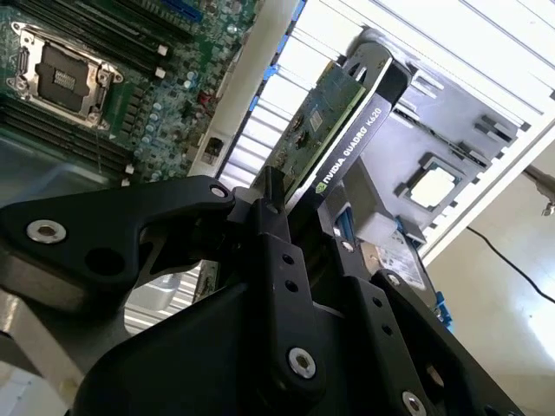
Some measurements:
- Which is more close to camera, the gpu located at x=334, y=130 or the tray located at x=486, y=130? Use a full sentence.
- Between the gpu located at x=334, y=130 and the tray located at x=486, y=130, the one closer to the camera is the gpu.
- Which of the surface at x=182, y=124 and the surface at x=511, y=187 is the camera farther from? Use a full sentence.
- Comparing the surface at x=182, y=124 with the surface at x=511, y=187, the object at greater depth is the surface at x=511, y=187.
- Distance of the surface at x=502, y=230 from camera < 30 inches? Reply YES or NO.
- NO.
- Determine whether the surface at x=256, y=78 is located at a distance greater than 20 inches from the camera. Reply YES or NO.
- NO.
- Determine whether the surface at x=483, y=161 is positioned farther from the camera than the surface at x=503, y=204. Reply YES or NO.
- NO.
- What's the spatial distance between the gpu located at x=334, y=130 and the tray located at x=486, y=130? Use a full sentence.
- In the real scene, the gpu located at x=334, y=130 and the tray located at x=486, y=130 are separated by 13.4 inches, point to point.
